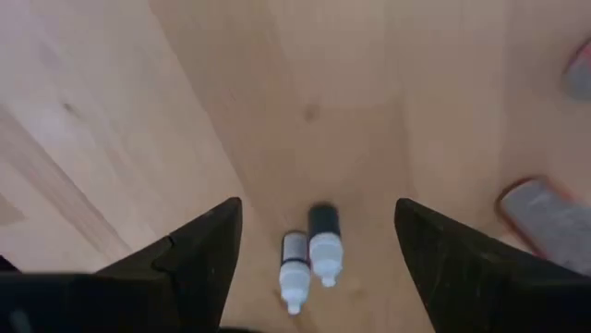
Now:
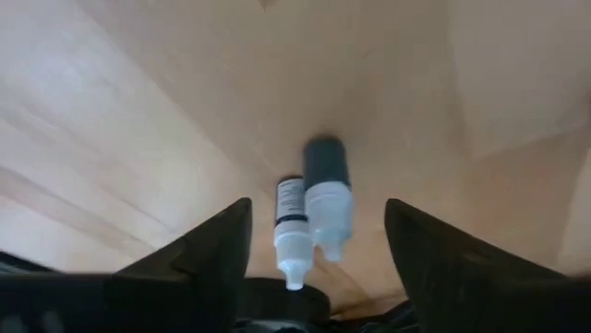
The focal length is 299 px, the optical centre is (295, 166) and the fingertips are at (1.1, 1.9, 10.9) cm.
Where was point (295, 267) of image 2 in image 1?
[295, 295]
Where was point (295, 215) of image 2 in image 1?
[298, 258]
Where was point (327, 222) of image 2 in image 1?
[326, 259]
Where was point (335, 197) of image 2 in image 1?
[332, 245]
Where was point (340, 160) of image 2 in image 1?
[334, 221]
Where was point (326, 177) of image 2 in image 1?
[325, 230]
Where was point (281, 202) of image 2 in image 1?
[287, 248]
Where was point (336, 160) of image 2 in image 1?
[332, 220]
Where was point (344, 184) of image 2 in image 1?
[338, 238]
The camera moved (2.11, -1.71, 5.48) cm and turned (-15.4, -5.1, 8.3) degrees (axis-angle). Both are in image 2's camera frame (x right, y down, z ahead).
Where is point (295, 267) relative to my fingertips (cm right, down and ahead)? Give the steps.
In image 1: (295, 295)
Lens distortion: small
Without the rotation = (295, 295) rotated by (15.4, 5.1, -8.3) degrees = (333, 205)
Parallax in y = 205 − 267 = -62 px
Pixels from centre = 205 − 166 = 39 px
Depth = (focal length × move down − pixels from centre × move ahead) / parallax = (299 × (-1.71) − 39 × 5.48) / (-62) = (-511.29 − 213.72) / (-62) = -725.01 / (-62) = 11.7 cm
Right of the camera = (x − centre x) × depth / focal length = (295 − 295) × 11.7 / 299 = 0.0 cm
Down from the camera = (y − centre y) × depth / focal length = (267 − 166) × 11.7 / 299 = 4.0 cm
From the fingertips = (right, down, depth) − fingertips = (0.0, 4.0, 11.7) − (1.1, 1.9, 10.9) = (-1.1, 2.1, 0.8) cm
Would the fingertips close on that exact spot? no
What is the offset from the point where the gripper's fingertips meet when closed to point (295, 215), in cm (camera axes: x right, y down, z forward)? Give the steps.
In image 1: (298, 258)
Lens distortion: small
Without the rotation = (298, 258) rotated by (15.4, 5.1, -8.3) degrees = (331, 172)
Parallax in y = 172 − 215 = -43 px
Pixels from centre = 172 − 166 = 6 px
Depth = (focal length × move down − pixels from centre × move ahead) / parallax = (299 × (-1.71) − 6 × 5.48) / (-43) = (-511.29 − 32.88) / (-43) = -544.17 / (-43) = 12.7 cm
Right of the camera = (x − centre x) × depth / focal length = (295 − 295) × 12.7 / 299 = 0.0 cm
Down from the camera = (y − centre y) × depth / focal length = (215 − 166) × 12.7 / 299 = 2.1 cm
From the fingertips = (right, down, depth) − fingertips = (0.0, 2.1, 12.7) − (1.1, 1.9, 10.9) = (-1.1, 0.2, 1.8) cm
Would the fingertips close on that exact spot? no
